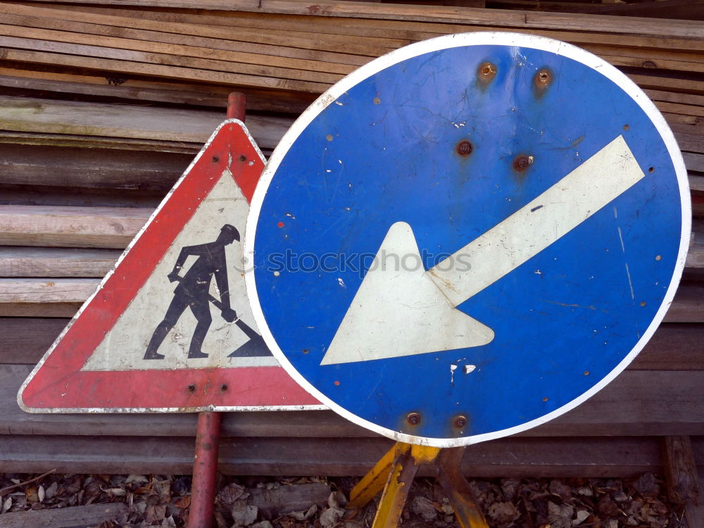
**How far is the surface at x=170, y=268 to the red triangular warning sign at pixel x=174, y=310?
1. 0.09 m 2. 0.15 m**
1

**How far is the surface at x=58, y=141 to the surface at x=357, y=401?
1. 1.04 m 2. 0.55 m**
1

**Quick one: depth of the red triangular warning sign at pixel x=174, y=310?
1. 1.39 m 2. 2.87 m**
1

